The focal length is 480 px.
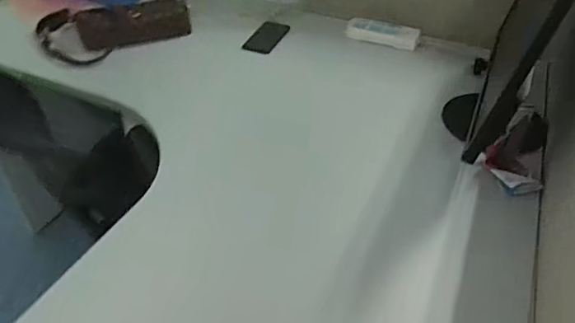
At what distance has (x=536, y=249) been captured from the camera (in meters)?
0.704

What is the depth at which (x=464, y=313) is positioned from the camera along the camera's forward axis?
24.27 inches

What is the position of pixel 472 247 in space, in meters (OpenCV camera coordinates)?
(0.271, 0.126, 0.699)

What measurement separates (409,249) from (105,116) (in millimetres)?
864

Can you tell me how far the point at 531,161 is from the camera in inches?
32.95

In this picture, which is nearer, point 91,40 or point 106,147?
point 91,40

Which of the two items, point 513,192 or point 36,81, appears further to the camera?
point 36,81

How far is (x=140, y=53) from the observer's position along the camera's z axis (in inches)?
44.88

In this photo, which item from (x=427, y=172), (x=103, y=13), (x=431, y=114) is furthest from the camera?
(x=103, y=13)

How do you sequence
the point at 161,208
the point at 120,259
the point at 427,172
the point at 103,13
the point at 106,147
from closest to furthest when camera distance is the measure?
the point at 120,259
the point at 161,208
the point at 427,172
the point at 103,13
the point at 106,147

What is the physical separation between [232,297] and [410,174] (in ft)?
1.209

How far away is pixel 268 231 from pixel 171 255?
6.77 inches

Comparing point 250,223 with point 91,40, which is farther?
point 91,40

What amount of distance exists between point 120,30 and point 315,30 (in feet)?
1.566

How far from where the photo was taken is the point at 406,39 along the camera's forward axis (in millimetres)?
1148

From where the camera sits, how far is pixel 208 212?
79.6 centimetres

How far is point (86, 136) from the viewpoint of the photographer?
1203 millimetres

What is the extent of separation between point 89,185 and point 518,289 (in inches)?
40.53

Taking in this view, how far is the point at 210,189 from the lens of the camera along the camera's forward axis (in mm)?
808

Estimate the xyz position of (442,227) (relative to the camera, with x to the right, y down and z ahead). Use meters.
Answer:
(0.238, 0.102, 0.731)

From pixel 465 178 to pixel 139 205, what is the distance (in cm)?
54.3

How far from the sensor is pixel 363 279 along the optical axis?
652 millimetres

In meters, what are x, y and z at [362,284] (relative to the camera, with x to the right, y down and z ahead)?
(0.101, 0.167, 0.648)
